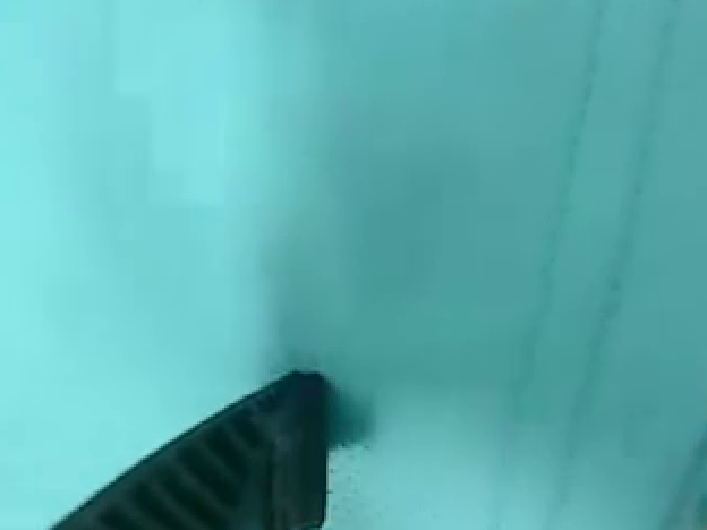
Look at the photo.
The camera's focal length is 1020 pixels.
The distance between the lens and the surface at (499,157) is 11.3 cm.
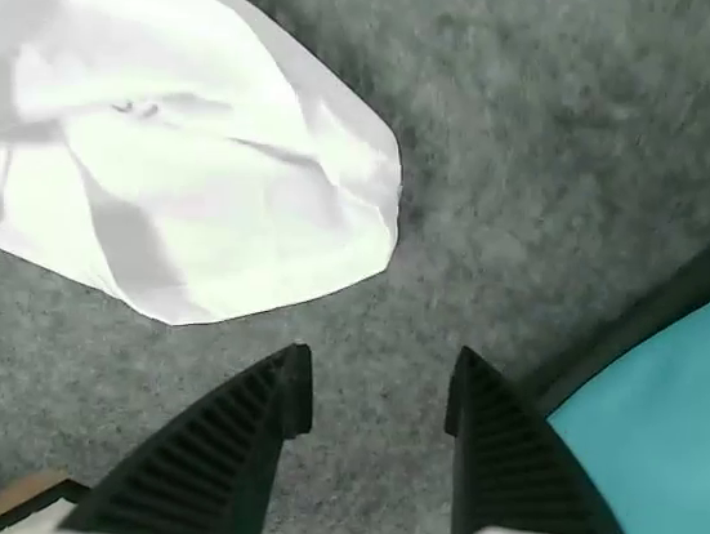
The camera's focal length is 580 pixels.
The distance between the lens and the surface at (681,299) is 23.4 cm.
